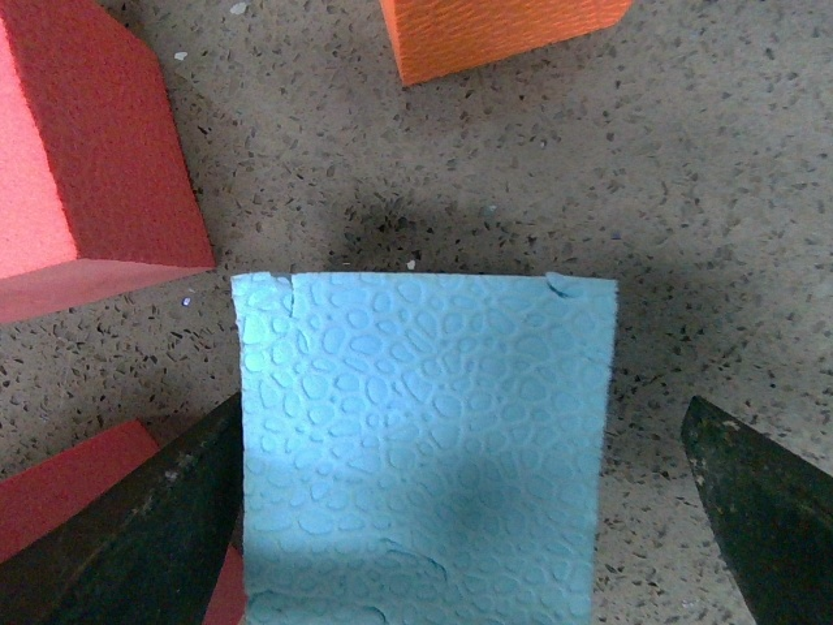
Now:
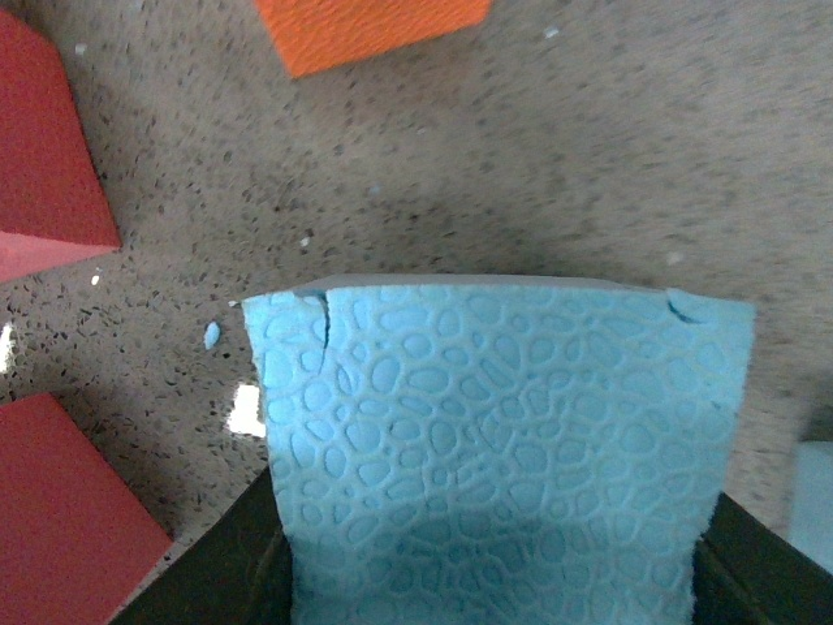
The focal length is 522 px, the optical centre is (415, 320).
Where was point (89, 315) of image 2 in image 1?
[180, 338]
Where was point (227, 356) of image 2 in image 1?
hidden
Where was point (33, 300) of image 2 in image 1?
[123, 320]
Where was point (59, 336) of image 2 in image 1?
[148, 359]
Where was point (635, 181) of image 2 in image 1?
[782, 204]
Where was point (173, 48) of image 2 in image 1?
[277, 54]
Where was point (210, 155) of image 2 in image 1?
[312, 169]
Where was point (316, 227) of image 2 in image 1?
[425, 249]
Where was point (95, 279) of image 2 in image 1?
[187, 300]
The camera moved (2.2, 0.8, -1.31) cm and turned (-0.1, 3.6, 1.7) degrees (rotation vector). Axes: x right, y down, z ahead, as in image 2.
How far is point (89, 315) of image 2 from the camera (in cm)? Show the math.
In image 1: (180, 338)
Lens distortion: small
Corrected for the turn = (180, 338) rotated by (0.1, -3.6, -1.7) degrees = (140, 345)
Disparity in x = 140 - 89 = 51 px
Pixels from centre = 140 - 415 = -275 px
Depth = (focal length * move right - pixels from centre * move ahead) / disparity = (522 * 2.2 - (-275) * (-1.31)) / 51 = (1148.4 - 360.25) / 51 = 788.15 / 51 = 15.5 cm
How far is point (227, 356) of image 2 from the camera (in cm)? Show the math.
In image 1: hidden, so can't triangulate
Depth ≈ 15.0 cm
